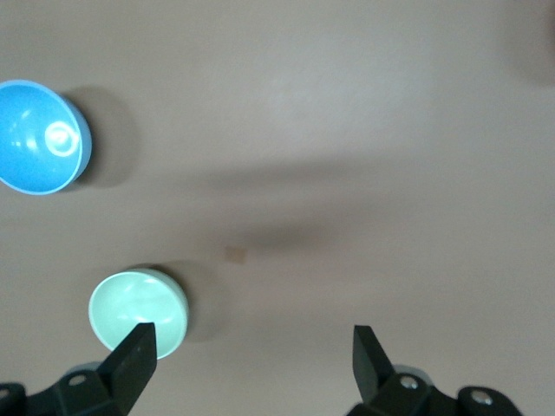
From where the picture was taken, pixel x=223, y=70 is about 424 millimeters away.
Seen from the camera, the mid-table blue bowl at pixel x=39, y=136 lies at a depth of 447 millimeters.
Along the camera's viewing axis, the green bowl at pixel x=139, y=312 is 495 millimeters out.
The image puts pixel x=384, y=24 at a depth of 400 millimeters.
